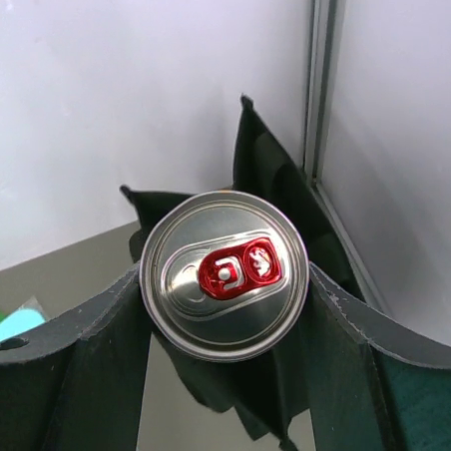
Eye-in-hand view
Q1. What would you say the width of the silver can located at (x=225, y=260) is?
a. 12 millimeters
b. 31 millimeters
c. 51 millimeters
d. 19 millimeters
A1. c

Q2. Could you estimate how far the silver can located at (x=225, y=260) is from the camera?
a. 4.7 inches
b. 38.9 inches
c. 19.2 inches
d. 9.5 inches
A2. a

